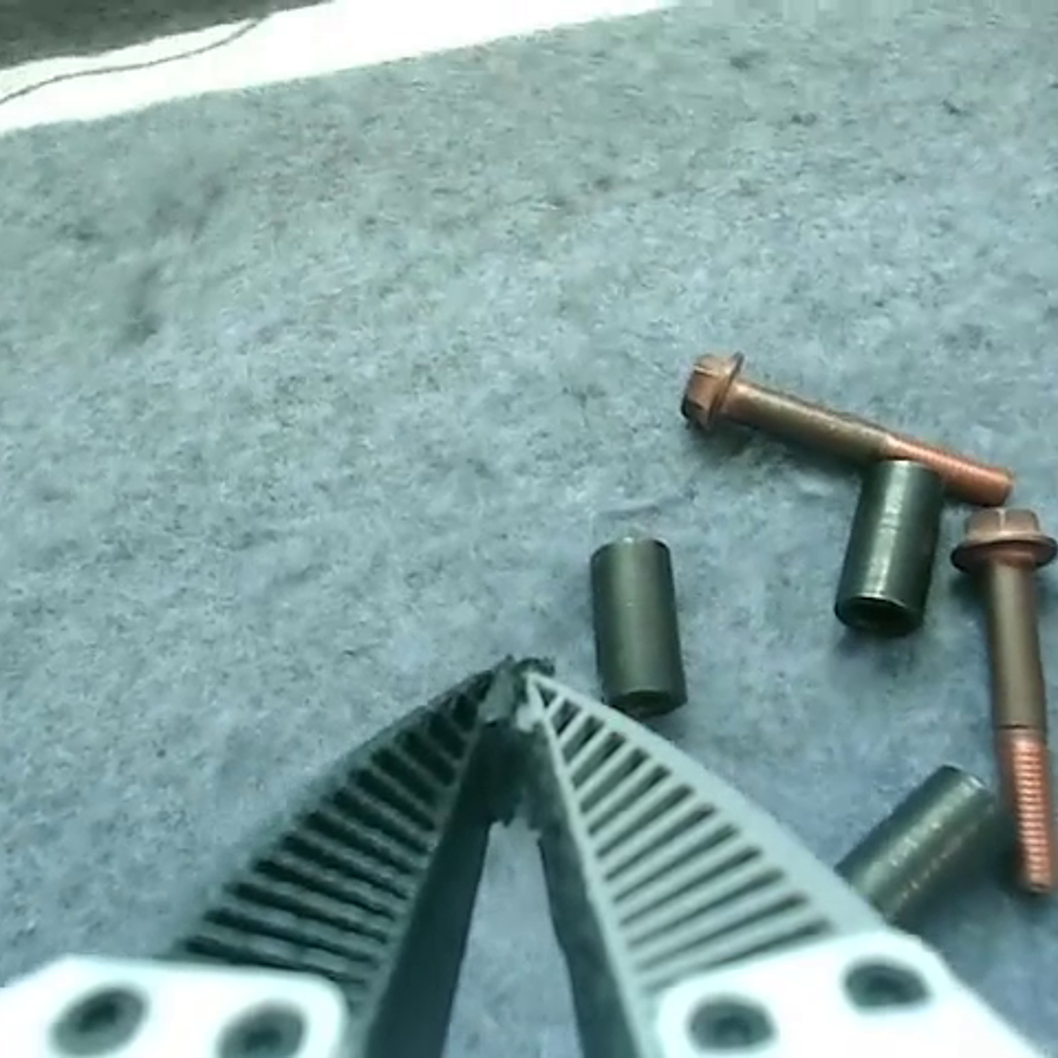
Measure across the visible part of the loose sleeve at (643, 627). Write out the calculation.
True size ≈ 1.7 cm
Endpoints: (595, 633), (678, 623)
Apparent size = √((678 - 595)² + (633 - 623)²) = 84 px
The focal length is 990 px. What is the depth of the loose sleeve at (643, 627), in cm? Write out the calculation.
Depth = focal length × true size / apparent size = 990 × 1.7 / 84 = 20.0 cm
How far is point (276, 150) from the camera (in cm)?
30.3
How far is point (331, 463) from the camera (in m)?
0.247
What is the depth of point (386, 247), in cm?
27.9
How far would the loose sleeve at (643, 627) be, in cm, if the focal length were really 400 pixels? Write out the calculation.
Depth = focal length × true size / apparent size = 400 × 1.7 / 84 = 8.1 cm
